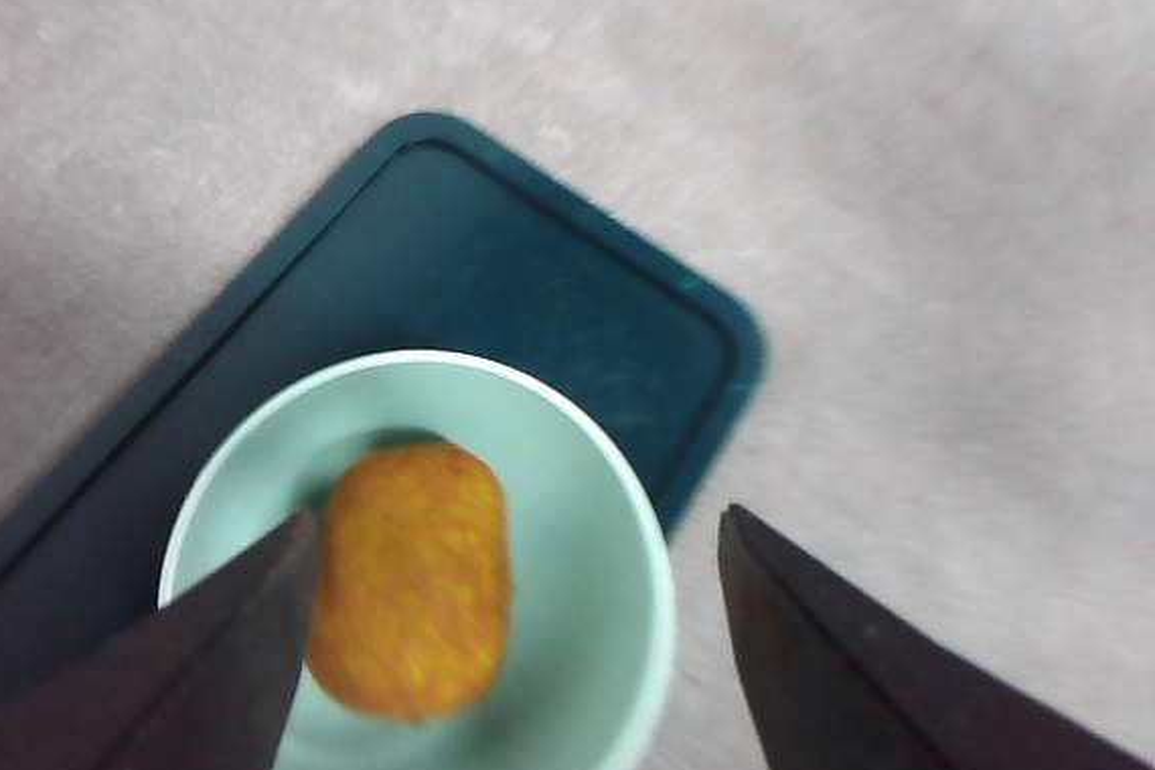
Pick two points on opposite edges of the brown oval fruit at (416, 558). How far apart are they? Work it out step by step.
Physical size ≈ 7.2 cm
Edges: (398, 720), (431, 438)
Size in pixels = √((431 − 398)² + (720 − 438)²) = 284 px
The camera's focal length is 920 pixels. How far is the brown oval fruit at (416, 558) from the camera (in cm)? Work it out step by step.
Depth = focal length × physical size / size in pixels = 920 × 7.2 / 284 = 23.3 cm
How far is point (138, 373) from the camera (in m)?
0.291
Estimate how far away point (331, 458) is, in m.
0.265
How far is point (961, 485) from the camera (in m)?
0.318
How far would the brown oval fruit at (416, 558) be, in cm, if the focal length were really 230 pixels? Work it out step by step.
Depth = focal length × physical size / size in pixels = 230 × 7.2 / 284 = 5.8 cm
